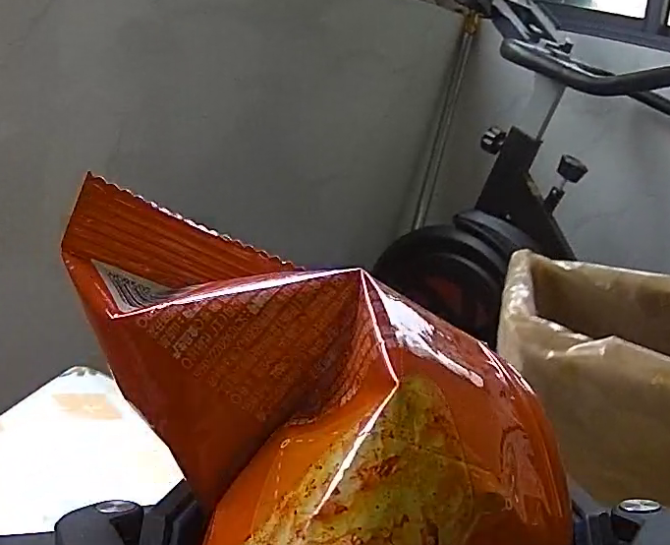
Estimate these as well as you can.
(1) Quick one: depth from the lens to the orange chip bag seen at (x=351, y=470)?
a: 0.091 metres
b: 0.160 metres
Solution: a
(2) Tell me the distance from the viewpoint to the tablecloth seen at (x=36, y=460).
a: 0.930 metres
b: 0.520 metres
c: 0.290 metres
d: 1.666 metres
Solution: b
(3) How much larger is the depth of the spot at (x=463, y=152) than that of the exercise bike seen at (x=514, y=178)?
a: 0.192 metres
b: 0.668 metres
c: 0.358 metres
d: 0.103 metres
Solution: c
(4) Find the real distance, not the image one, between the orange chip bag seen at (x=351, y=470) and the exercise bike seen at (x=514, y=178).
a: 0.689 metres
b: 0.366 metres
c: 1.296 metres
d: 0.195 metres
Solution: c
